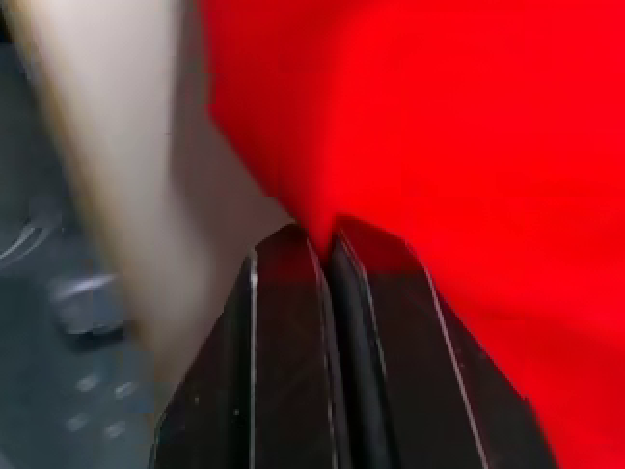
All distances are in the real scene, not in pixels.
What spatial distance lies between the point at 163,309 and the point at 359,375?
45 mm

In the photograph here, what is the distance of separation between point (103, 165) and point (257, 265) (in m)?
0.04

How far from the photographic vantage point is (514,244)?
10.6cm

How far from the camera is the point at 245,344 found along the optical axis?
69mm

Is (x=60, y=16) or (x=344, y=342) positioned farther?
(x=60, y=16)

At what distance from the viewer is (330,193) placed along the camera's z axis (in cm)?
9.6

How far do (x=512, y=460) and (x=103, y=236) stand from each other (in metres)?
0.07

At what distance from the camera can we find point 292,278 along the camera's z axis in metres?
0.08

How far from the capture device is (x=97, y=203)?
0.356 ft

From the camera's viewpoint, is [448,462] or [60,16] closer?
[448,462]

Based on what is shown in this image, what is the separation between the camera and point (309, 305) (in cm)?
7.3

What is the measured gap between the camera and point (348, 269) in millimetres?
80

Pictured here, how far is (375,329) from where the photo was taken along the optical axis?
0.232 ft

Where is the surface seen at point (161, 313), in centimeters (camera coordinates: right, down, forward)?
(-2.1, 1.1, 10.6)

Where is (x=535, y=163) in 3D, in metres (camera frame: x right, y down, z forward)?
(0.032, -0.010, 0.109)

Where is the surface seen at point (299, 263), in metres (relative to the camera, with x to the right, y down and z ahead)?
(-0.001, 0.003, 0.080)

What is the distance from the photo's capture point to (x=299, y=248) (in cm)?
8.4

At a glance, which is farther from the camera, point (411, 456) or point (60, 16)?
point (60, 16)

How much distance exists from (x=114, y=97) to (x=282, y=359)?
0.06 meters
